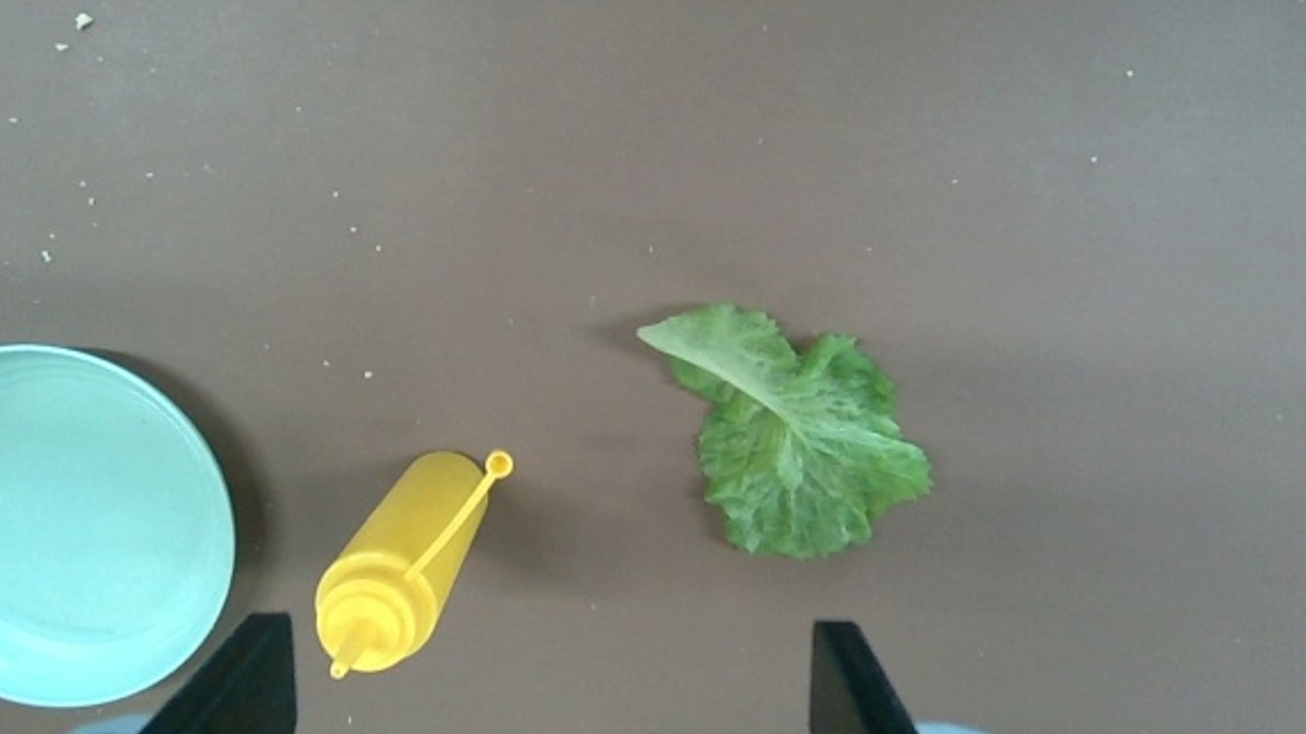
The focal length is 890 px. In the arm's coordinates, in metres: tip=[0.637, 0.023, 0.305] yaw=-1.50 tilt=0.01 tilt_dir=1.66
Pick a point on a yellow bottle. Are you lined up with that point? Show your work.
Yellow bottle: pixel (381, 593)
Spot straight below the gripper: (599, 364)
Gap right in the image ≈ -0.080 m
Gap up in the image ≈ -0.062 m
Image right, in the arm's axes = (cos(yaw), sin(yaw)) = (cos(-1.50), sin(-1.50)) = (0.071, -0.997)
Image up, in the arm's axes = (-sin(yaw), cos(yaw)) = (0.997, 0.071)
Move = gap right × image right + gap up × image up = -0.080 × (0.071, -0.997) + (-0.062) × (0.997, 0.071) = (-0.067, 0.075) m
New position = tip + move = (0.637, 0.023) + (-0.067, 0.075) = (0.570, 0.098) m
Length of the move = √((-0.067)² + 0.075²) = 0.101 m
Lined up (within 0.02 m)? 0.101 ≥ 0.02, so no
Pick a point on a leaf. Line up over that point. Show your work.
Leaf: pixel (807, 457)
Spot straight below the gripper: (599, 364)
Gap right in the image ≈ 0.107 m
Gap up in the image ≈ -0.046 m
Image right, in the arm's axes = (cos(yaw), sin(yaw)) = (cos(-1.50), sin(-1.50)) = (0.071, -0.997)
Image up, in the arm's axes = (-sin(yaw), cos(yaw)) = (0.997, 0.071)
Move = gap right × image right + gap up × image up = 0.107 × (0.071, -0.997) + (-0.046) × (0.997, 0.071) = (-0.038, -0.110) m
New position = tip + move = (0.637, 0.023) + (-0.038, -0.110) = (0.599, -0.087) m
Length of the move = √((-0.038)² + (-0.110)²) = 0.116 m
Lined up to begin with (within 0.02 m)? 0.116 ≥ 0.02, so no
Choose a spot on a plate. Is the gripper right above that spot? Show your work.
Plate: pixel (58, 514)
Spot straight below the gripper: (599, 364)
Gap right in the image ≈ -0.295 m
Gap up in the image ≈ -0.080 m
Image right, in the arm's axes = (cos(yaw), sin(yaw)) = (cos(-1.50), sin(-1.50)) = (0.071, -0.997)
Image up, in the arm's axes = (-sin(yaw), cos(yaw)) = (0.997, 0.071)
Move = gap right × image right + gap up × image up = -0.295 × (0.071, -0.997) + (-0.080) × (0.997, 0.071) = (-0.101, 0.288) m
New position = tip + move = (0.637, 0.023) + (-0.101, 0.288) = (0.536, 0.311) m
Length of the move = √((-0.101)² + 0.288²) = 0.305 m
Lined up (within 0.02 m)? 0.305 ≥ 0.02, so no
